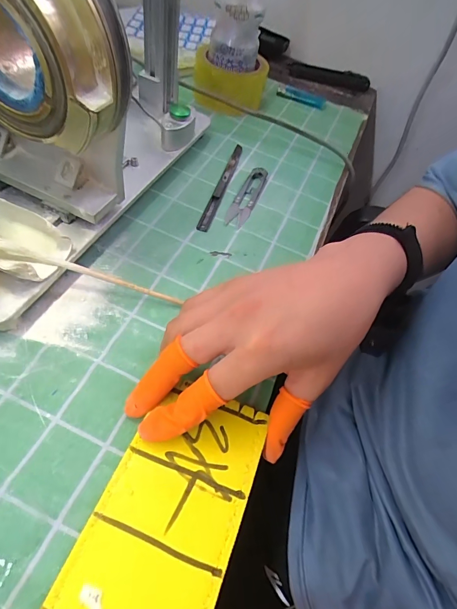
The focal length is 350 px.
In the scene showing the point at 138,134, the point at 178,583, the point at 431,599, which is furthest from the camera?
the point at 138,134

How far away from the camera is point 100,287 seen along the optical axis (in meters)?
0.299

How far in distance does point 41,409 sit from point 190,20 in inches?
24.31

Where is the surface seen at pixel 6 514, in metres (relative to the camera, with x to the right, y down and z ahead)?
(-0.126, 0.119, 0.201)

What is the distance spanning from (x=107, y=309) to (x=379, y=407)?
0.251 metres

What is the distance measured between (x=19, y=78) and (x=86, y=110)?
0.088m

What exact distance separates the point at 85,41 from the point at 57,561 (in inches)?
11.35

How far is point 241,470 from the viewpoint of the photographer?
224 mm

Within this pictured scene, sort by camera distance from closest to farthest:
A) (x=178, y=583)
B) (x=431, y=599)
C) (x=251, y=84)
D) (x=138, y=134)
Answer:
(x=178, y=583) < (x=431, y=599) < (x=138, y=134) < (x=251, y=84)

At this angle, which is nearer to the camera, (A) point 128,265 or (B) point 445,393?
(B) point 445,393

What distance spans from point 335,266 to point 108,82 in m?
0.181

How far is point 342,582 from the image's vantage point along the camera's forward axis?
0.945 feet

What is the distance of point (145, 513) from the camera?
0.204 meters

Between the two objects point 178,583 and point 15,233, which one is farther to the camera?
point 15,233

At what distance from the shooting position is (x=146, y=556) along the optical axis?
0.631 feet

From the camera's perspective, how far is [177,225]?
0.358m

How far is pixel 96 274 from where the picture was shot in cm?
28.2

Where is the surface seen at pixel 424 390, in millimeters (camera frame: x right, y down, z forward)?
(157, 69, 284)

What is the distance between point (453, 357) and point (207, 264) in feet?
0.711

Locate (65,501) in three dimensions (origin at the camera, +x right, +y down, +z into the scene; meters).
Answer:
(-0.097, 0.117, 0.210)

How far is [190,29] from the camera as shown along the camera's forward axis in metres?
0.560

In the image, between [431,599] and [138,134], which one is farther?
[138,134]

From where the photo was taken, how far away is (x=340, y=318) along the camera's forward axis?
0.699ft
